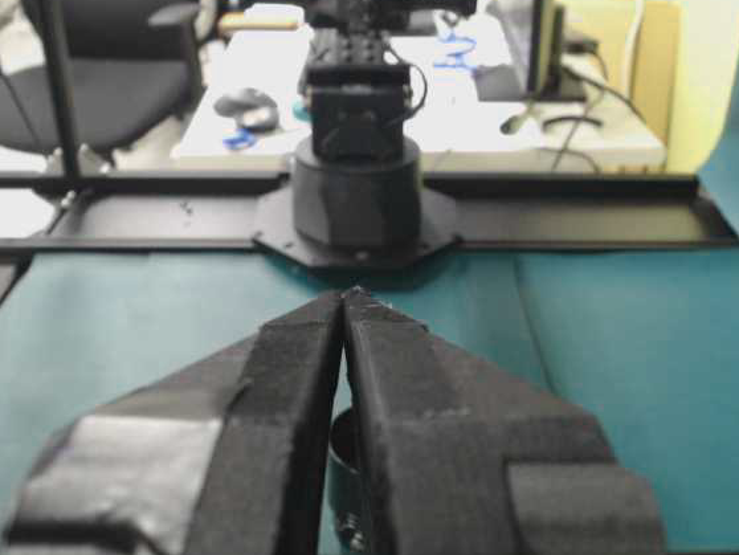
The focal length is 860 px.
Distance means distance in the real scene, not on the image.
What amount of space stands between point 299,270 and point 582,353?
25.6 cm

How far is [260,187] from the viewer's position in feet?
2.952

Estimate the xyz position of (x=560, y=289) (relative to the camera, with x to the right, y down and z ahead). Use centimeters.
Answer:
(16.1, 1.0, 72.7)

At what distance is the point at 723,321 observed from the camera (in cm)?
68.5

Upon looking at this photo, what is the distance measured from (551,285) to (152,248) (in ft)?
1.182

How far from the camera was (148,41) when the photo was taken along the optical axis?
214.4 cm

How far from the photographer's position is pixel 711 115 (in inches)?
70.63

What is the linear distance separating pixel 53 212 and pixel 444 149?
0.449 meters

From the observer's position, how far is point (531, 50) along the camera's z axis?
1031 mm

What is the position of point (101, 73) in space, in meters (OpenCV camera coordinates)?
(-0.665, -0.506, 2.137)

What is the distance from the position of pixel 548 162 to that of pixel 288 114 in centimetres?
35.6

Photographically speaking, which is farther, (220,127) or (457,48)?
(457,48)

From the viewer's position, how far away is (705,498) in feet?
1.704

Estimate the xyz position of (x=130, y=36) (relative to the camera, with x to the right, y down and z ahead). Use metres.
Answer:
(-0.593, -0.598, 2.139)

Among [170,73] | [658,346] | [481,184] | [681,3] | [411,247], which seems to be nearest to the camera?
[658,346]

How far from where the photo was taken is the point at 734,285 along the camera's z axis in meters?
0.733

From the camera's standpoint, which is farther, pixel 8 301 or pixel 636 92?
pixel 636 92

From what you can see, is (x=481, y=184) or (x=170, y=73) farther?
(x=170, y=73)

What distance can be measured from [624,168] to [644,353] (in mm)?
467

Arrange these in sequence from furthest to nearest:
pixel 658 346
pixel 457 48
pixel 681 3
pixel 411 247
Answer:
1. pixel 681 3
2. pixel 457 48
3. pixel 411 247
4. pixel 658 346

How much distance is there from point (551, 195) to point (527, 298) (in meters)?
0.203

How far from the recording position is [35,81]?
2120 mm

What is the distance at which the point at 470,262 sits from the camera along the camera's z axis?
765 millimetres
